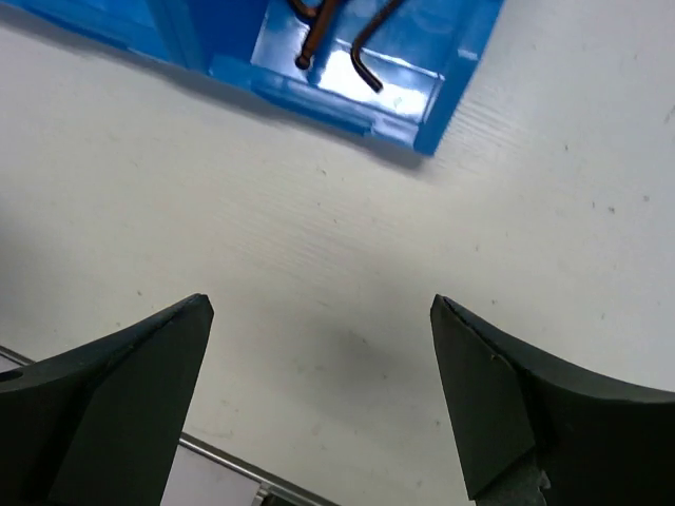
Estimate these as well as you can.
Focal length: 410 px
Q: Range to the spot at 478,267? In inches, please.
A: 11.5 in
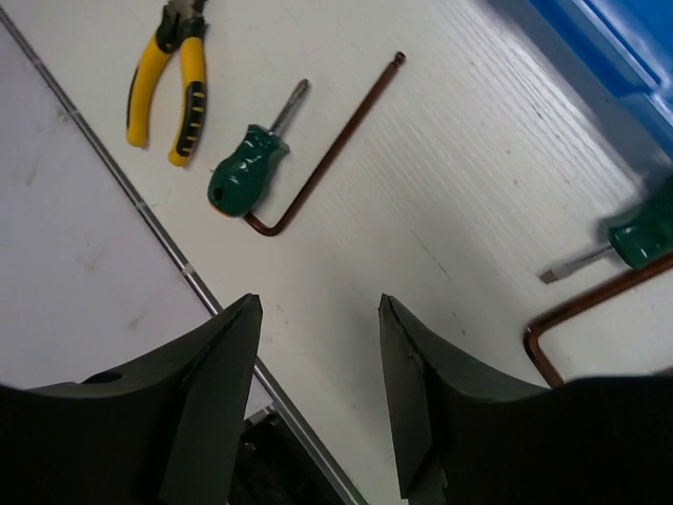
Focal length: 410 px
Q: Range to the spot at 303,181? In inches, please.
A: 10.6 in
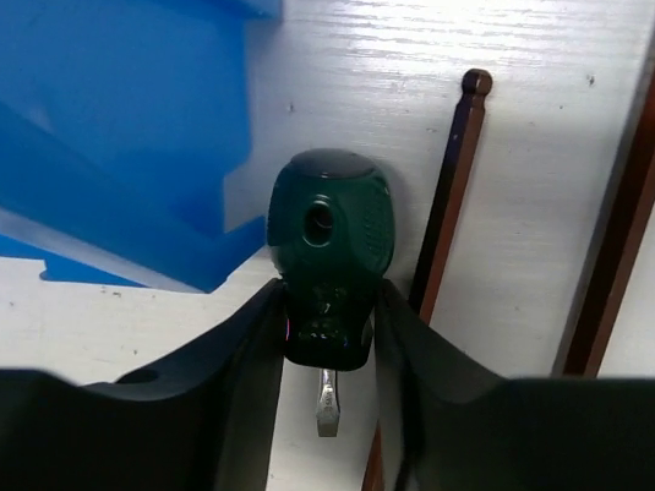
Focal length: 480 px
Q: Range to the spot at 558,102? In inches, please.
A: 4.9 in
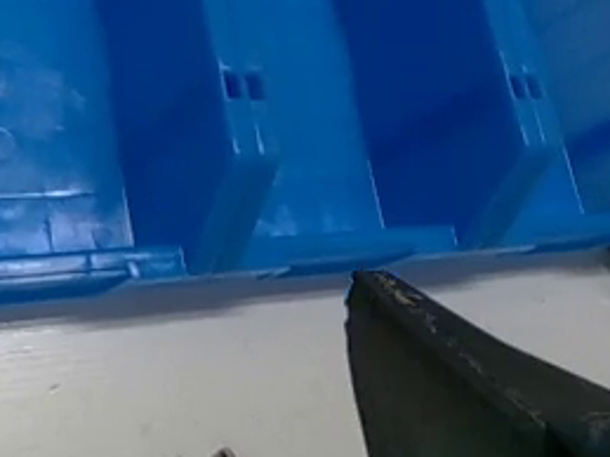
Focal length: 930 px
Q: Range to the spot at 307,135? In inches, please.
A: 20.6 in
